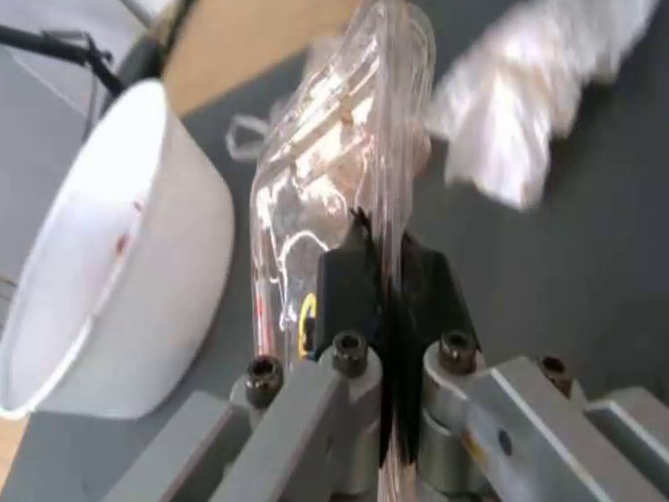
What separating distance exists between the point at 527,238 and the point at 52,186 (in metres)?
1.17

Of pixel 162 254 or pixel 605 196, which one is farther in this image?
pixel 162 254

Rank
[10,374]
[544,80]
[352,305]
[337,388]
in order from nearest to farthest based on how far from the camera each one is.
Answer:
[337,388]
[352,305]
[544,80]
[10,374]

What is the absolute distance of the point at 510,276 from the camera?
218 millimetres

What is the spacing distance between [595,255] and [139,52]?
84.7 cm

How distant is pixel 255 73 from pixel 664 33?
396mm

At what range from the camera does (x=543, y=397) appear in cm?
7.5

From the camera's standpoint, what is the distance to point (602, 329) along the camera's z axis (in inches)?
7.28

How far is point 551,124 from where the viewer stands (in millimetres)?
202

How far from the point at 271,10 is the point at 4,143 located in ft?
2.70

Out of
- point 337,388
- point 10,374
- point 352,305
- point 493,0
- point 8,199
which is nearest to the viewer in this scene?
point 337,388

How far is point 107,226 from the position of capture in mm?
459

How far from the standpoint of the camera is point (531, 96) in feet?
0.67

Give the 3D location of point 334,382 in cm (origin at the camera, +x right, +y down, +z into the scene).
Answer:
(0.0, 1.9, 8.2)

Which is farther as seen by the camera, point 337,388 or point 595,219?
point 595,219

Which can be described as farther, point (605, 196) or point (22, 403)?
point (22, 403)

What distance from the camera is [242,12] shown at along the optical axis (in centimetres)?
60.6

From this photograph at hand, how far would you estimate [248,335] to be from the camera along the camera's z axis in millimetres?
332

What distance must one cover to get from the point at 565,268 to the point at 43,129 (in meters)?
1.24

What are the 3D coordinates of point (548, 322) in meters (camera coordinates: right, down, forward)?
(0.099, 0.025, 0.199)

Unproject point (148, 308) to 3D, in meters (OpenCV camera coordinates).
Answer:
(-0.127, 0.030, 0.295)

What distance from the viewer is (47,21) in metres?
0.90

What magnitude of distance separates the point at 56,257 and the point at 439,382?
1.518ft
